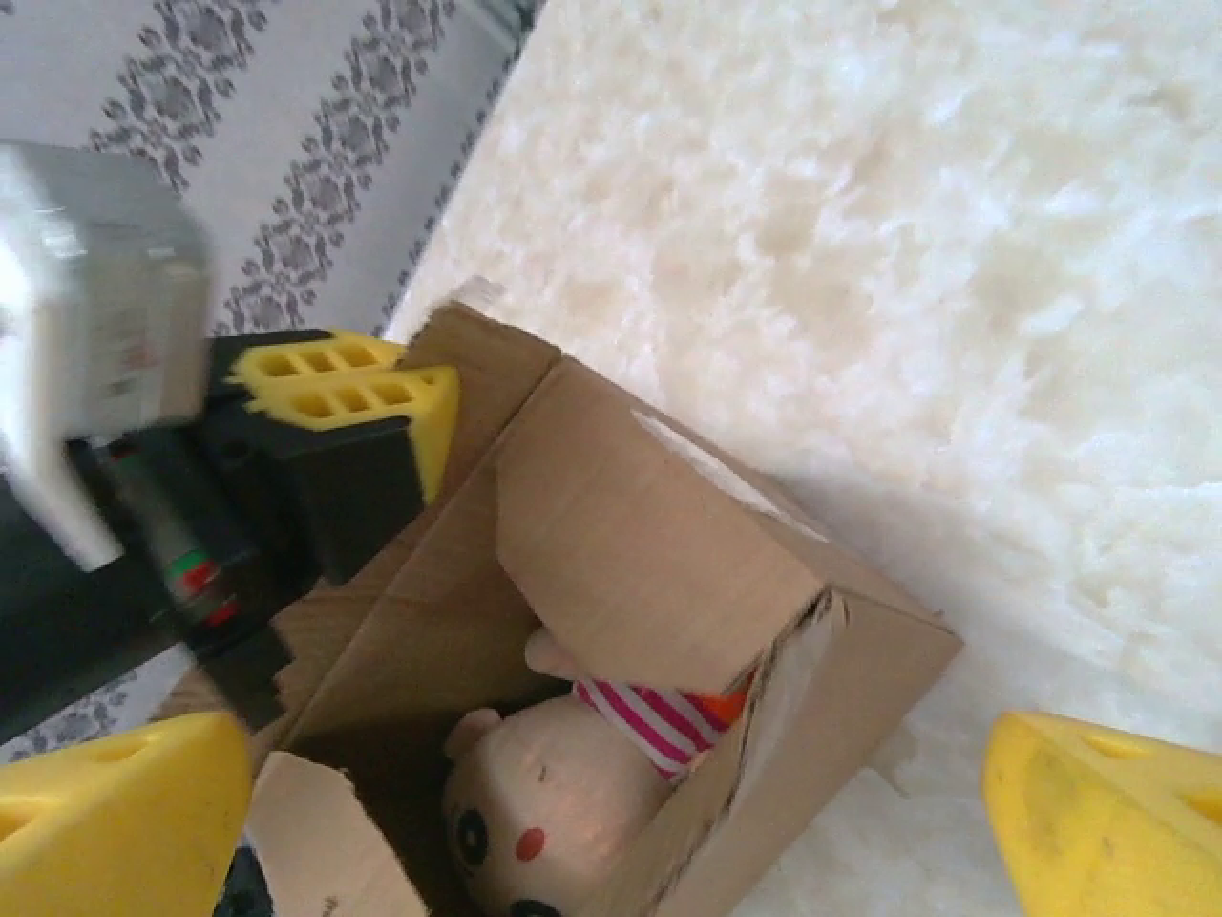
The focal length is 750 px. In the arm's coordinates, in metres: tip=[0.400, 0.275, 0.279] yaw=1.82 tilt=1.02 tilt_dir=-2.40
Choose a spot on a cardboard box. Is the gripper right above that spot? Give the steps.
Cardboard box: at (587, 516)
Spot straight below the gripper: (1031, 768)
Error right in the image: about -0.085 m
Error up in the image: about 0.075 m
Image right, in the arm's axes = (cos(yaw), sin(yaw)) = (cos(1.82), sin(1.82)) = (-0.247, 0.969)
Image up, in the arm's axes = (-sin(yaw), cos(yaw)) = (-0.969, -0.247)
Move = error right * image right + error up * image up = -0.085 * (-0.247, 0.969) + 0.075 * (-0.969, -0.247) = (-0.052, -0.101) m
New position = tip + move = (0.400, 0.275) + (-0.052, -0.101) = (0.348, 0.174) m
Distance to move = sqrt((-0.052)^2 + (-0.101)^2) = 0.114 m
Lined up (within 0.02 m)? 0.114 >= 0.02, so no
